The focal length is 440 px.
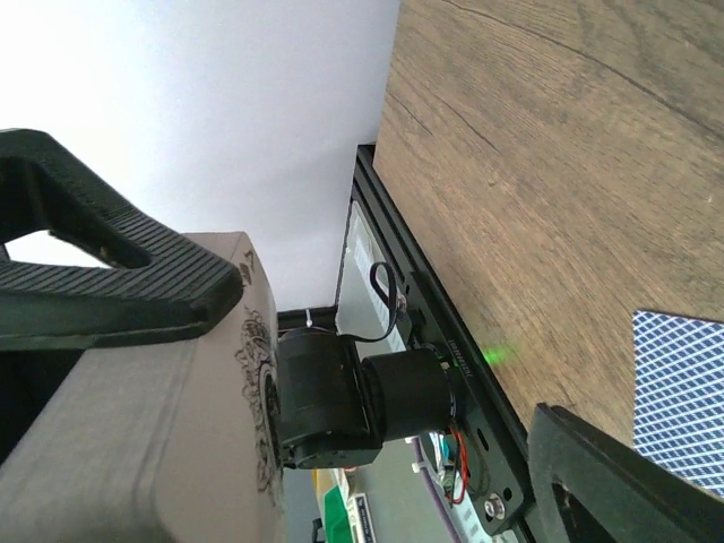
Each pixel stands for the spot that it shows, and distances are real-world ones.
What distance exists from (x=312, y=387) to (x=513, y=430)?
127 millimetres

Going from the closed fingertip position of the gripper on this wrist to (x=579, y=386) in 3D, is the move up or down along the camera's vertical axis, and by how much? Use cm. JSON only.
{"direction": "down", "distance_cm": 2.3}

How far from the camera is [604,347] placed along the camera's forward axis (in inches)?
7.89

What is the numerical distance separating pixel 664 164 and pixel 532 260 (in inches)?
3.45

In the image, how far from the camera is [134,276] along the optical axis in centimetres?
7.1

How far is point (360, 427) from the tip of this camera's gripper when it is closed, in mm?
188

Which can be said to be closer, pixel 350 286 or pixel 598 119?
pixel 598 119

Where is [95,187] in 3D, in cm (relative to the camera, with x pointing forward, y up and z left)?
(9.5, 1.8, 5.8)

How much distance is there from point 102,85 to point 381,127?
0.882 ft

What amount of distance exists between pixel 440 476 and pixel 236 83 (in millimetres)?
407

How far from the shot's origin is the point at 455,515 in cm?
35.4

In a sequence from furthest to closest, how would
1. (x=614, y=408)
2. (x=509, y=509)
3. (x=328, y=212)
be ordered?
(x=328, y=212) > (x=509, y=509) > (x=614, y=408)

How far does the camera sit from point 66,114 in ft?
1.384

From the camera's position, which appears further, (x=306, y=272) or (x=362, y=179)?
(x=306, y=272)

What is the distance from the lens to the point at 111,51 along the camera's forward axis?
15.62 inches

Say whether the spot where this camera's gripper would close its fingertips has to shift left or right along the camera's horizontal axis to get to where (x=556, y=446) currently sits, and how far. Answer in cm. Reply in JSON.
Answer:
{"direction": "right", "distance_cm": 3.7}

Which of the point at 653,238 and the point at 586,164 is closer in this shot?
the point at 653,238

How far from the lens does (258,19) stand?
16.15 inches

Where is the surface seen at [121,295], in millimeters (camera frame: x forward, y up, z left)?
(66, -4, 36)

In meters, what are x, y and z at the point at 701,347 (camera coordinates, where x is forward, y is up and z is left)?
(0.157, -0.027, -0.123)

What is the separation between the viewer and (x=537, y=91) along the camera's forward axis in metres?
0.226

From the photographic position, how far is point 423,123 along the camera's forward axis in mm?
354

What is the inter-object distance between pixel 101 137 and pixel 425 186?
33.4 cm

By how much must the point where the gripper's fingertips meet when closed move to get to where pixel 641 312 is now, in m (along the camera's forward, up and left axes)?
(0.083, 0.018, -0.114)

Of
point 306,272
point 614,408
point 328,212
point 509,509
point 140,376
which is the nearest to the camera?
point 140,376

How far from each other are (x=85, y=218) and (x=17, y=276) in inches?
1.07

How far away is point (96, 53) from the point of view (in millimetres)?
395
